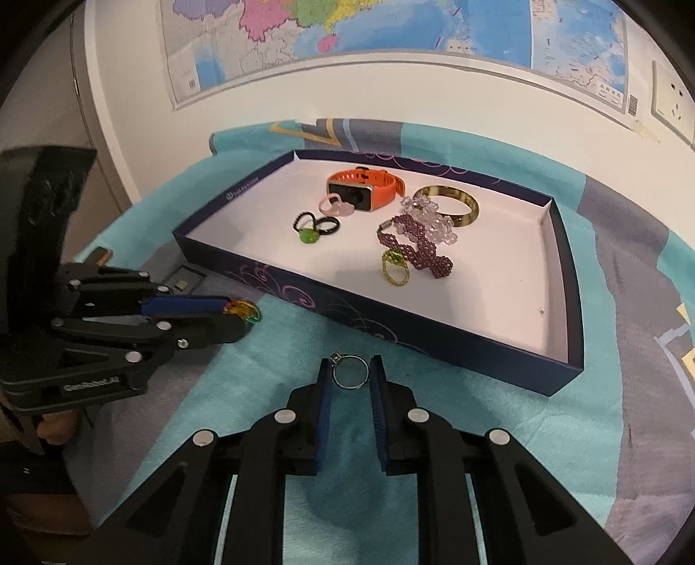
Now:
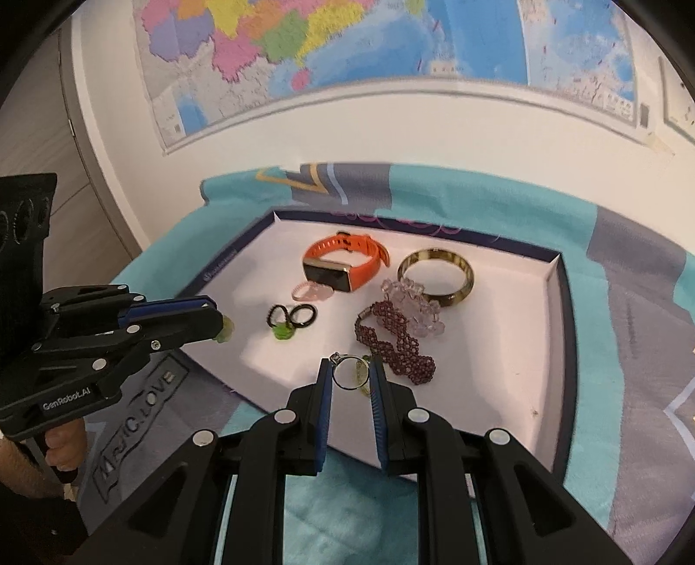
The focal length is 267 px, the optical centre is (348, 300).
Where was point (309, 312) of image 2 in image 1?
[332, 223]
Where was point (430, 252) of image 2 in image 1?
[440, 188]
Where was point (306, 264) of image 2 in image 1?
[332, 183]
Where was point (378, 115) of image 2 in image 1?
[396, 80]
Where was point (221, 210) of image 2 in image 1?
[231, 158]
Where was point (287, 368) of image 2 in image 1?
[314, 265]
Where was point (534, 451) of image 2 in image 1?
[547, 342]
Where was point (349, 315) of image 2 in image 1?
[370, 226]
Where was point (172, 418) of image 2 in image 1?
hidden
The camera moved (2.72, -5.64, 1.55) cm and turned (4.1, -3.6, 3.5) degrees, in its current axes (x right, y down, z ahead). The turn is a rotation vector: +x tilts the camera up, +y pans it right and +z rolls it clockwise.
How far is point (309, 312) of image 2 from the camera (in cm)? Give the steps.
Same point in image 1: (332, 223)
Lens distortion: small
Without the rotation = (332, 223) rotated by (-4.1, 3.6, -3.5) degrees = (345, 244)
Shift in y = 244 - 312 = -68 px
Pixels from centre = 244 - 300 = -56 px
Depth = (focal length · move down - pixels from centre · move ahead) / shift = (267 · (-5.64) - (-56) · 1.55) / (-68) = (-1505.88 - (-86.8)) / (-68) = -1419.08 / (-68) = 20.9 cm
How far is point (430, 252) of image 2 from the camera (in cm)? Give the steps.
Same point in image 1: (440, 188)
Lens distortion: too large to triangulate
Depth ≈ 21.9 cm
